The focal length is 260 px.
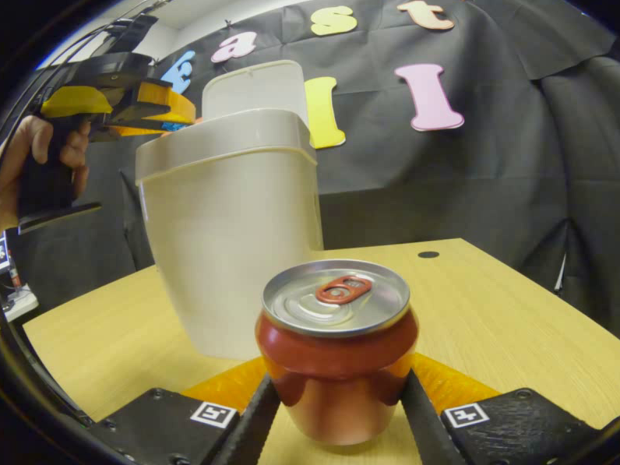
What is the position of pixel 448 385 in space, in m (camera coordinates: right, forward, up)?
(0.061, 0.080, -0.080)

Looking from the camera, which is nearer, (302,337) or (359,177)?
(302,337)

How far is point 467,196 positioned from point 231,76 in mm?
709

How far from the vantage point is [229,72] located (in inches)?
32.43

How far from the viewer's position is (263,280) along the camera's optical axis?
239 millimetres

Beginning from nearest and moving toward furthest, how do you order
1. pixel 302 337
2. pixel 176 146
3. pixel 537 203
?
pixel 302 337
pixel 176 146
pixel 537 203

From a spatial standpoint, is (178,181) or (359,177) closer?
(178,181)

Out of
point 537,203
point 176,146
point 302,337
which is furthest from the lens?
point 537,203

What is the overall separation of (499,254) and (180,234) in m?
0.837

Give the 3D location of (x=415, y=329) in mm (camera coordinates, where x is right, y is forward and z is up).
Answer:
(39, 81, -41)

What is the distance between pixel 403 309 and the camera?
0.249ft

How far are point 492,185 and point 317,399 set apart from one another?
78.5cm

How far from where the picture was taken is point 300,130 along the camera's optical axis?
23.2cm

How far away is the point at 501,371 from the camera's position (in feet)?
0.483

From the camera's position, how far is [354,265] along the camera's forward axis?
4.15 inches

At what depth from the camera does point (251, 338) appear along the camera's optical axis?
0.259m

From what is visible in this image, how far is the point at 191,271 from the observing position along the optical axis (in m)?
0.243

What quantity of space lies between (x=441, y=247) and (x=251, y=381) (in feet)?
2.103

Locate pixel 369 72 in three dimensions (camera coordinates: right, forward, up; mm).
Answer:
(176, 660, 624)

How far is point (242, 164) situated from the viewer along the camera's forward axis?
8.24 inches

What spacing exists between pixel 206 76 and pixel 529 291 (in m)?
1.393

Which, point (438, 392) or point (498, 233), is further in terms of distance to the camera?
point (498, 233)

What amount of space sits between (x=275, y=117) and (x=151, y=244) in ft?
0.680
